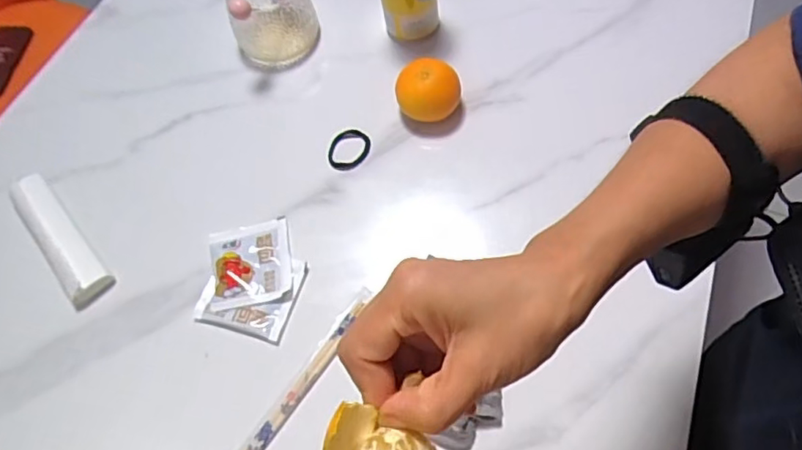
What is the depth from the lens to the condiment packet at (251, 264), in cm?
55.7
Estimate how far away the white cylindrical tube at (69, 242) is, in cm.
57.6
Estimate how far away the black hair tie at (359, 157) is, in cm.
62.4
